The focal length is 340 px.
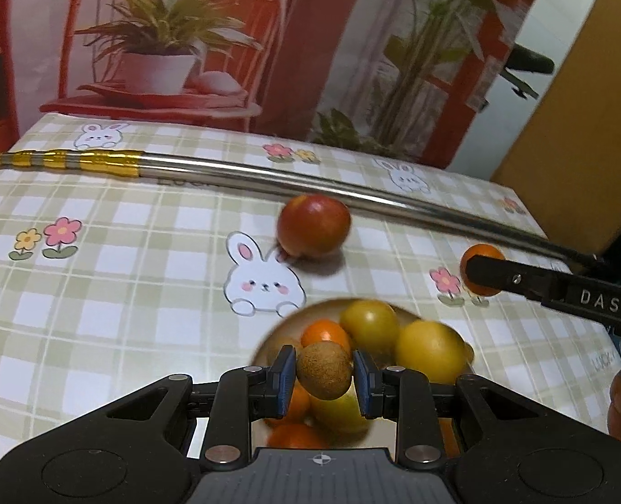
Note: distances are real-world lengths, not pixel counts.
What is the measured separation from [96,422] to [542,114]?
2.595ft

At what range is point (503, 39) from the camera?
0.566 metres

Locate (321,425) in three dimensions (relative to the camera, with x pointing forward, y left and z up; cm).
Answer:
(20.5, -0.7, -11.5)

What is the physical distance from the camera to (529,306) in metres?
0.377

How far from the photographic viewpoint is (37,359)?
0.593 feet

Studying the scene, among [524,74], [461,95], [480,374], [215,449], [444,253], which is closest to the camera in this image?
[215,449]

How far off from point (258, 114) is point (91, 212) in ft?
1.466

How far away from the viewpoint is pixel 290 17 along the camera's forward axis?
19.84 inches

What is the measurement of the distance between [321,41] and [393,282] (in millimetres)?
483

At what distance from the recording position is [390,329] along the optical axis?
0.245 meters

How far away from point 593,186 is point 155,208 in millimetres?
761

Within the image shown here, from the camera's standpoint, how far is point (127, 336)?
0.728ft

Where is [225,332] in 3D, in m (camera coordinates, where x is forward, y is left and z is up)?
(0.251, 0.066, -0.062)

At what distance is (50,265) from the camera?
0.236 metres

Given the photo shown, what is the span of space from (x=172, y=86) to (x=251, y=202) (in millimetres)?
380

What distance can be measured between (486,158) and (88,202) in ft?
3.999

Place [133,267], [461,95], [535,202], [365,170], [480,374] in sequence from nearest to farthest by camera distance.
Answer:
[133,267]
[480,374]
[365,170]
[535,202]
[461,95]

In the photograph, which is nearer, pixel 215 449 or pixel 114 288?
pixel 215 449

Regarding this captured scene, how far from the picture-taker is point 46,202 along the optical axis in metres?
0.280

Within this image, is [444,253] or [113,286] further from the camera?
[444,253]

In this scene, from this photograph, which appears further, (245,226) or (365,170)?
(365,170)

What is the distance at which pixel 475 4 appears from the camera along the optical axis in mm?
503

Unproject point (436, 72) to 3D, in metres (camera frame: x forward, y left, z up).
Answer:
(0.624, -0.267, 0.394)
